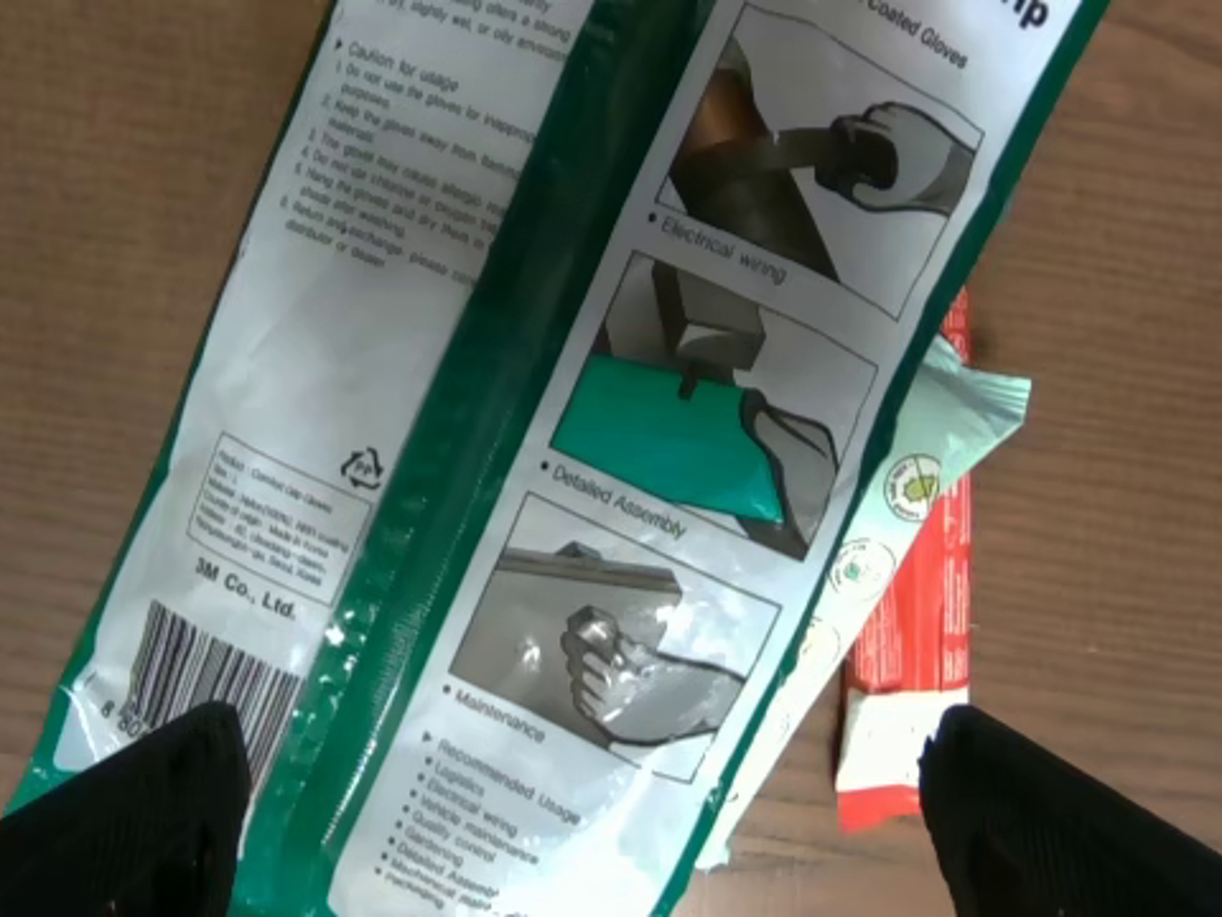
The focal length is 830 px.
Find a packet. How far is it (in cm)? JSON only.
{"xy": [400, 523], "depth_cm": 15.6}
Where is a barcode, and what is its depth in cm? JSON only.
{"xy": [192, 671], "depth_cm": 16.5}
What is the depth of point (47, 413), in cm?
17.4
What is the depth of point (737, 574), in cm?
14.9
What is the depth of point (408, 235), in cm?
15.3
